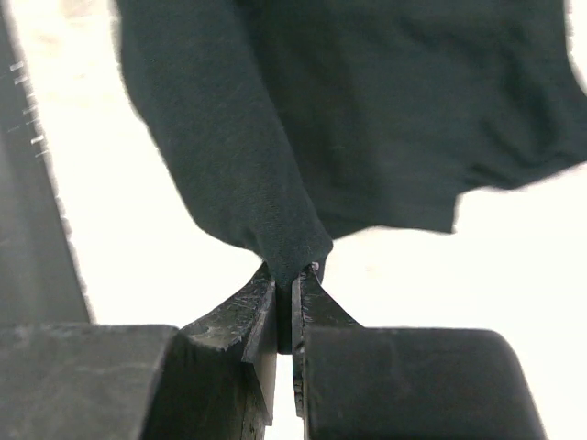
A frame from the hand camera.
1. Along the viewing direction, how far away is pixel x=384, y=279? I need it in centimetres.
30.7 centimetres from the camera.
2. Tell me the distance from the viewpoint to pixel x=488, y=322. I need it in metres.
0.303 metres.
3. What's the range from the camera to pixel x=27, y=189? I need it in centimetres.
Approximately 32.5 centimetres.
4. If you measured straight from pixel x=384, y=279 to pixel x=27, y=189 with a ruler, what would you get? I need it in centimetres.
Best guess: 33.1 centimetres.
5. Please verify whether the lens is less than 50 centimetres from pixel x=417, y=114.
Yes
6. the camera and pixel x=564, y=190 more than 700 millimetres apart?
No
